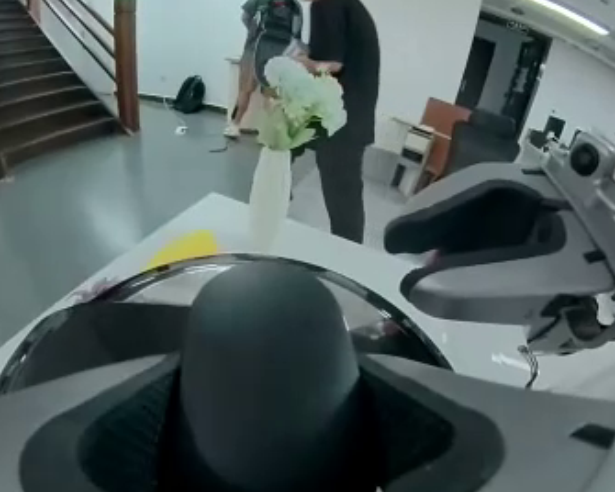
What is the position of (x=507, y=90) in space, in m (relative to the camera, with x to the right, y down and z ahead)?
(3.649, -2.623, 4.035)

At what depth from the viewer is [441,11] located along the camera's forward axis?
6.671 ft

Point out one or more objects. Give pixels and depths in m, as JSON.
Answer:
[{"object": "lid knob", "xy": [270, 369], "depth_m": 0.089}]

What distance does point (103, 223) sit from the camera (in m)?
1.293

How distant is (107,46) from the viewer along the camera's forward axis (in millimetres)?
1837

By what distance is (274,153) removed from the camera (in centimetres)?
44.2

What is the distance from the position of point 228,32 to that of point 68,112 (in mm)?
2014

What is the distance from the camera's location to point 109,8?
102.89 inches

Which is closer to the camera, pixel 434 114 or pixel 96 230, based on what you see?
pixel 96 230

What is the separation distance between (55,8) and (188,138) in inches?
96.70

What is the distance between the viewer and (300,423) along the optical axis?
8.0 cm

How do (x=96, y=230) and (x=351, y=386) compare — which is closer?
(x=351, y=386)

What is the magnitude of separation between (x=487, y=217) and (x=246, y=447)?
16.8 cm

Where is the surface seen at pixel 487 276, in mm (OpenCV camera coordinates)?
(81, 15, 118)

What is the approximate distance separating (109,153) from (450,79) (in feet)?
10.676

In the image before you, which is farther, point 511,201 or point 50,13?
point 50,13

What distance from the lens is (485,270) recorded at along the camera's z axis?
4.72 inches

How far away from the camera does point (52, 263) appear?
3.281 feet
